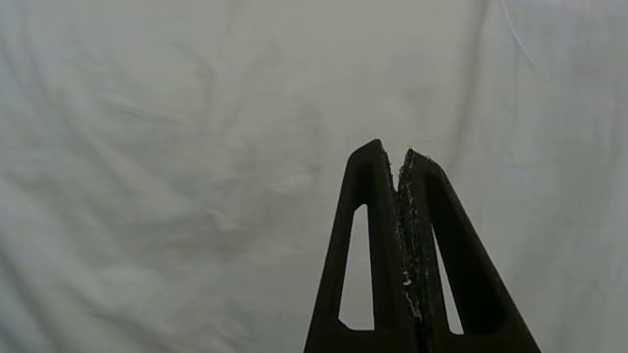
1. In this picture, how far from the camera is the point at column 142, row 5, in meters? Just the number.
0.365
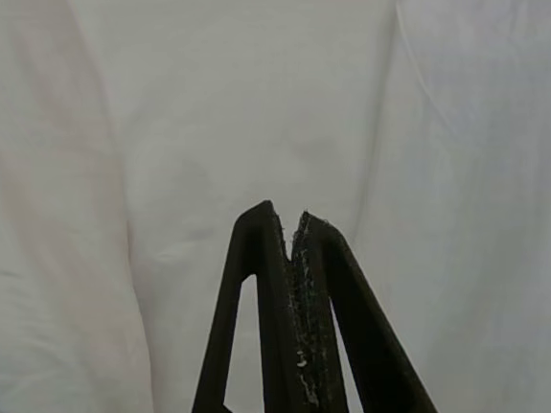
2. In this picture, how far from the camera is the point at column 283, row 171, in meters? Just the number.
0.322
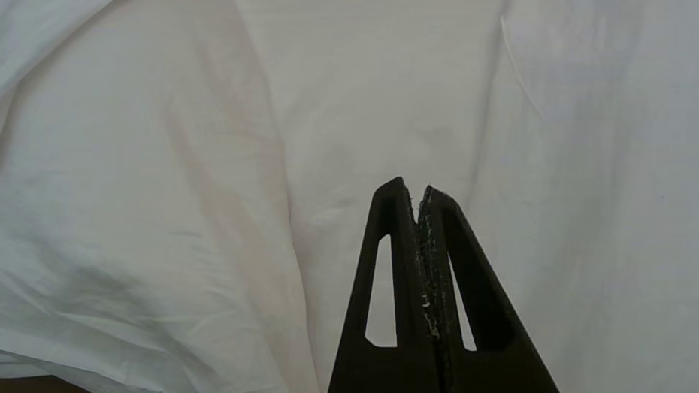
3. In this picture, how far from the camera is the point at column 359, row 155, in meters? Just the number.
0.320
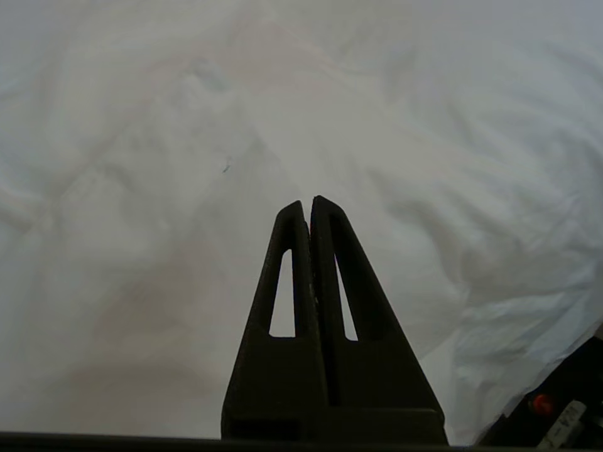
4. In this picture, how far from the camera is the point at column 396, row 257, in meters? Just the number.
0.293
